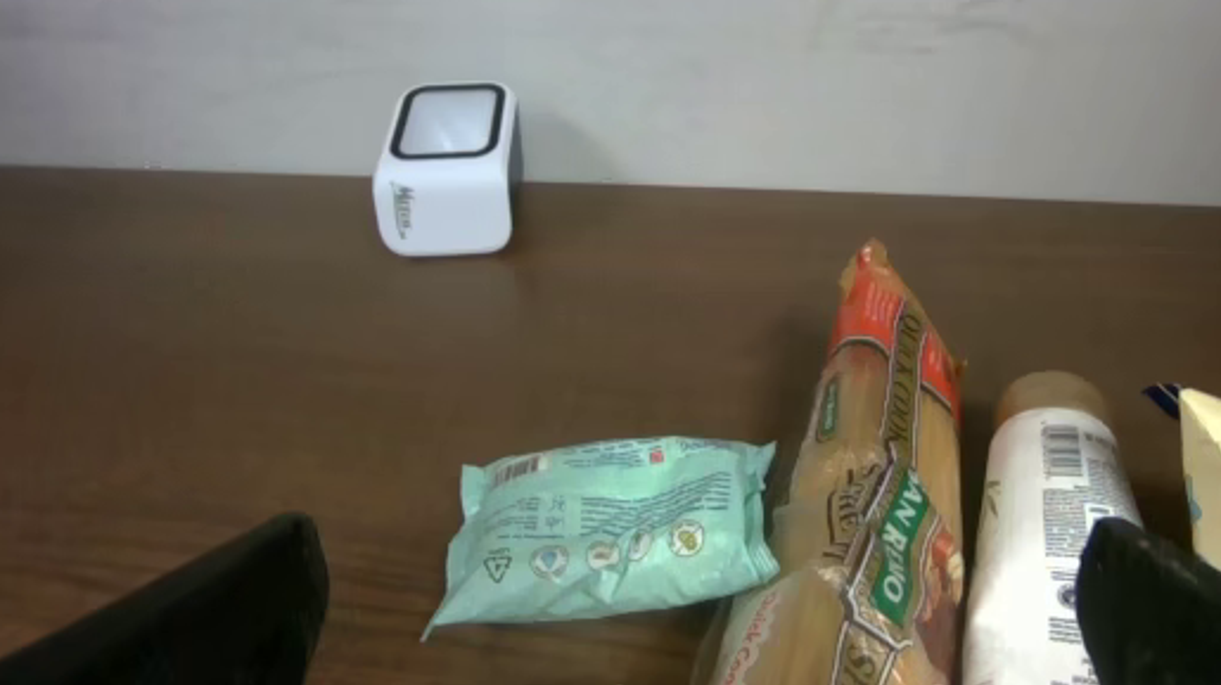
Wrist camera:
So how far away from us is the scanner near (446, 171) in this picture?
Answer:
51.2 cm.
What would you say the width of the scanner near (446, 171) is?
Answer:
9.3 cm.
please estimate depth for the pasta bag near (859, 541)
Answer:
24.0 cm.
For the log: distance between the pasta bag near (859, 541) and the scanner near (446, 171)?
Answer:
38.0 cm.
